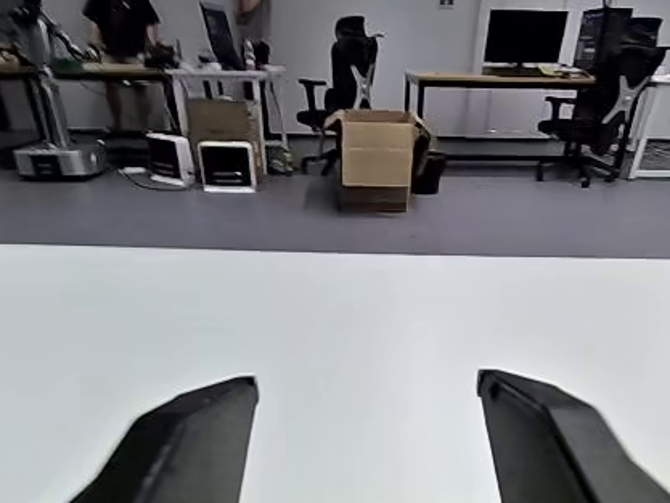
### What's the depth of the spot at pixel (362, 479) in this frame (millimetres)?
194 mm

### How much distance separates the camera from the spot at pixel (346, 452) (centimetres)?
20.9 cm

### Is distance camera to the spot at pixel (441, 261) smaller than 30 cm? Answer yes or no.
no

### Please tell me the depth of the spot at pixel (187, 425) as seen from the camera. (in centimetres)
7.3 cm

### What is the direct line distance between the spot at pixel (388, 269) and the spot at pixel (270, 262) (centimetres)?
9.6 cm

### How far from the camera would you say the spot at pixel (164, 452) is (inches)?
2.6 in

